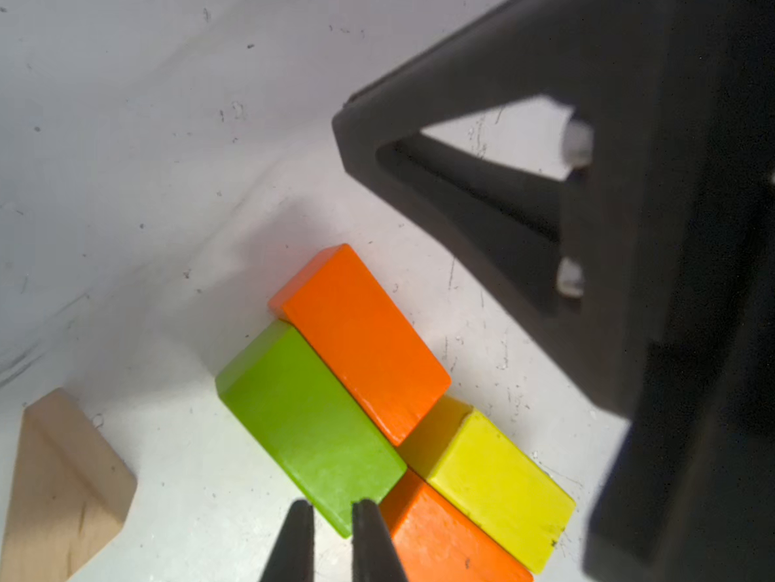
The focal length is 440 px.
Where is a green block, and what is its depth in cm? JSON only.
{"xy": [277, 386], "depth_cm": 13.5}
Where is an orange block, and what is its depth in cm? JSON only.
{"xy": [334, 301], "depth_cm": 14.1}
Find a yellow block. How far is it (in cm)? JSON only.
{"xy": [461, 454], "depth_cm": 15.4}
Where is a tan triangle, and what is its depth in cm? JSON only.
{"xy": [72, 492], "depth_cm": 11.8}
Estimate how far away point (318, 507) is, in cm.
13.9
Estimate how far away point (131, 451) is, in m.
0.15
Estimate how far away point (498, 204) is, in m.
0.09
